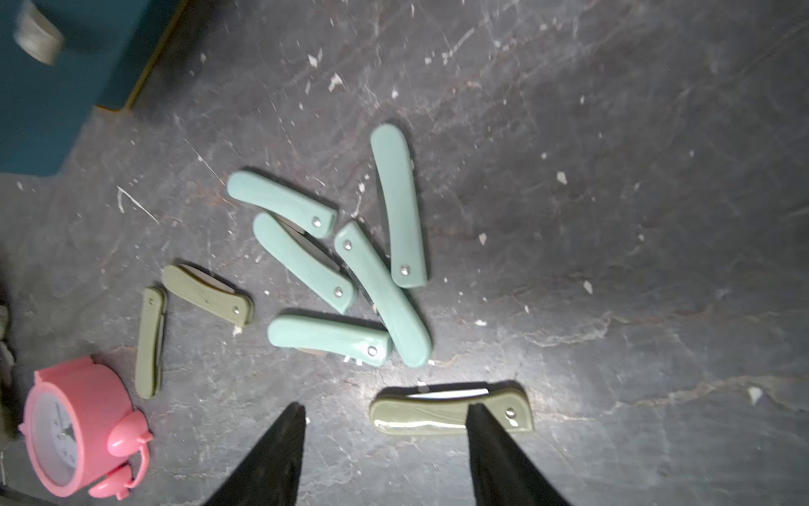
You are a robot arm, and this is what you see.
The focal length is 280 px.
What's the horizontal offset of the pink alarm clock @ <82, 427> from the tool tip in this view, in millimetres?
279 to the left
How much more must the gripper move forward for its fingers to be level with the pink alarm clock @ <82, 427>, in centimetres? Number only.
9.9
